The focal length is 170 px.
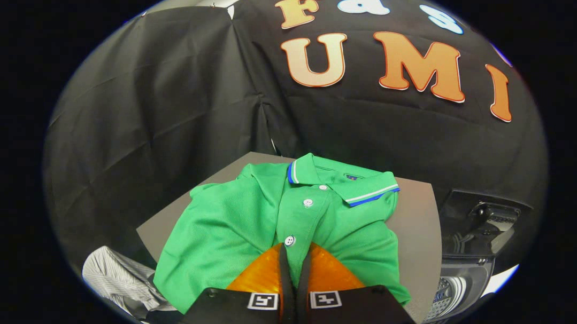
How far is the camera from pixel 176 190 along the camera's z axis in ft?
1.889

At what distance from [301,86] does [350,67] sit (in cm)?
25.9

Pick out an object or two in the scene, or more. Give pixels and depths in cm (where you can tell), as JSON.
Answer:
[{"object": "table", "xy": [419, 218], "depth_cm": 18.3}, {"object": "green polo shirt", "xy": [248, 229]}, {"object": "ribbed collar", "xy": [360, 189]}]

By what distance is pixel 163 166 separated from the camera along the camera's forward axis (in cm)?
51.4

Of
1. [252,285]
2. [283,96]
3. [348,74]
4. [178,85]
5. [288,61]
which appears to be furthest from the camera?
[283,96]

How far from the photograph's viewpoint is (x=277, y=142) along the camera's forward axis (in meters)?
0.925

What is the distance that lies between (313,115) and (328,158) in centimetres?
27.0

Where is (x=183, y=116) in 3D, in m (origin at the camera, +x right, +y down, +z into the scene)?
(-0.397, -0.206, 0.543)

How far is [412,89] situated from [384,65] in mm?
151

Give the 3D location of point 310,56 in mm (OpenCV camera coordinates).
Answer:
(92, -541, 620)

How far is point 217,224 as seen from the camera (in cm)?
15.7

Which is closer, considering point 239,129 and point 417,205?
point 417,205

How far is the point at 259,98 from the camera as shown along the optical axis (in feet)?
2.674

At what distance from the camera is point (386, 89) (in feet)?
1.802

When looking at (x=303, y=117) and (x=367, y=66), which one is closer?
(x=367, y=66)

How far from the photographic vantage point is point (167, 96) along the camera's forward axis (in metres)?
0.456

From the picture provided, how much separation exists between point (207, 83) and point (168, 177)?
45.4 cm

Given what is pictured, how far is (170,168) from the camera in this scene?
54.1 centimetres
